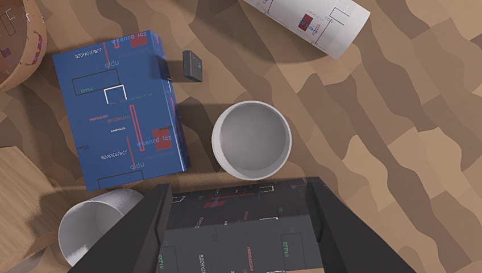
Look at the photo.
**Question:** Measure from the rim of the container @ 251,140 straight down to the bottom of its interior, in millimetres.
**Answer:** 38

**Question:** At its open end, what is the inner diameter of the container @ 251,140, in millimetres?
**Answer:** 75

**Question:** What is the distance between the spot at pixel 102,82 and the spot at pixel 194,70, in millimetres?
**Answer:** 100

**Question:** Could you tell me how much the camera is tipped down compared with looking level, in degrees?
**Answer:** 84

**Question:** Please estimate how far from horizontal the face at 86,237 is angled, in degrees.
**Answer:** 87

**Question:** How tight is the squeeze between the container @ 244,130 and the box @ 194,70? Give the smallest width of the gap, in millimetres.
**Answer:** 45

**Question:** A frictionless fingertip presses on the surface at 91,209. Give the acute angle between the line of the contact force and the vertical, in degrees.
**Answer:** 87

